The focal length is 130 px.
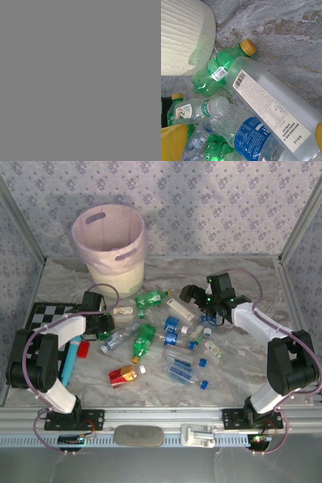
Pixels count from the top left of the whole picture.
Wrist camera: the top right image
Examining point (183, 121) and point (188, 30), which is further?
point (183, 121)

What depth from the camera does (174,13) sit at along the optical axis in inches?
10.46

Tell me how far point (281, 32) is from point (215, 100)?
18.0cm

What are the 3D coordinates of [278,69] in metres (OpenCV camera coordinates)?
(0.064, -0.019, 0.222)

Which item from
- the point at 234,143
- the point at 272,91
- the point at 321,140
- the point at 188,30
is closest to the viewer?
the point at 321,140

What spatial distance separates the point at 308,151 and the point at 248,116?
103 millimetres

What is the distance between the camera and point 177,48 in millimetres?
287

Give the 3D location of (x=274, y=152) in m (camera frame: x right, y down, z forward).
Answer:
(0.044, 0.095, 0.170)

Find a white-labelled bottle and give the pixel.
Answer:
(273,110)

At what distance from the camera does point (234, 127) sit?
0.673 ft

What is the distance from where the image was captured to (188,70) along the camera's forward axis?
0.354 m

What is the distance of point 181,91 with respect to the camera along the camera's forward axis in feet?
1.544

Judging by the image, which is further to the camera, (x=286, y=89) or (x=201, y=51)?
(x=201, y=51)

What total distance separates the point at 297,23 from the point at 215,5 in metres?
0.248

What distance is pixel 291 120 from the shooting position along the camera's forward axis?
14.6 centimetres

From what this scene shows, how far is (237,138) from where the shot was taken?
0.193 metres

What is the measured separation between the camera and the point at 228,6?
0.320 metres
